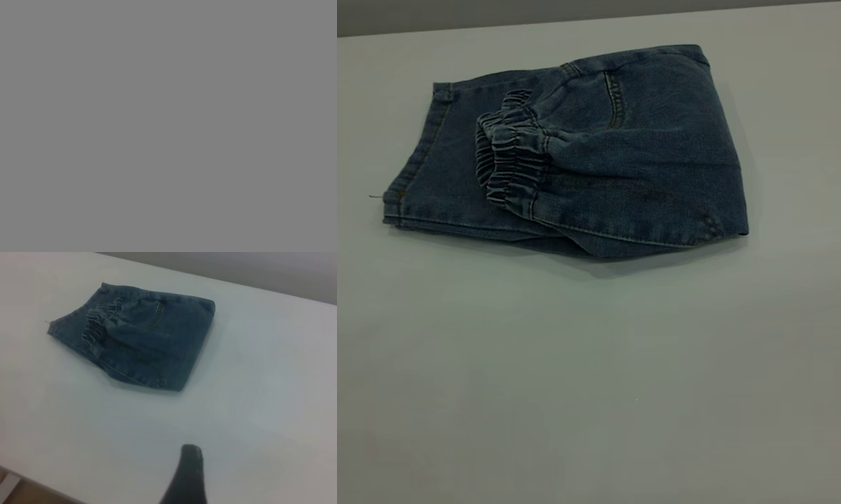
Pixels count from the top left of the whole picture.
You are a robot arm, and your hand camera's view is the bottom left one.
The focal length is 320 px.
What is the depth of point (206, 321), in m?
0.62
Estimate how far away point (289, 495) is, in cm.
42.6
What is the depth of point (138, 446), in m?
0.47
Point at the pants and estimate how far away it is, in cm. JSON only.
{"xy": [152, 340], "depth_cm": 58.1}
